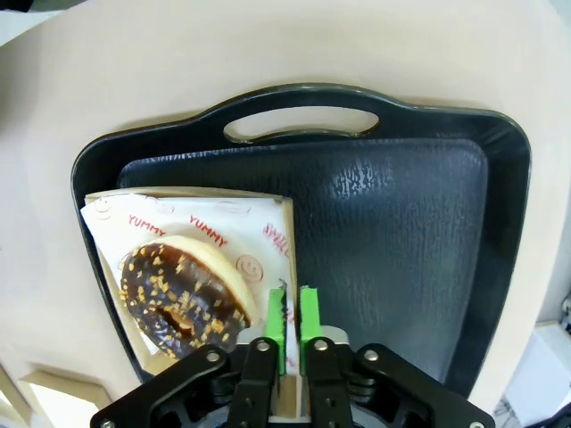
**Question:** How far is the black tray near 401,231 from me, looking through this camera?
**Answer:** Roughly 20.2 cm

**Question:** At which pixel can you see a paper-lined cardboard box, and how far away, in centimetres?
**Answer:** 228,218, 14.7 cm

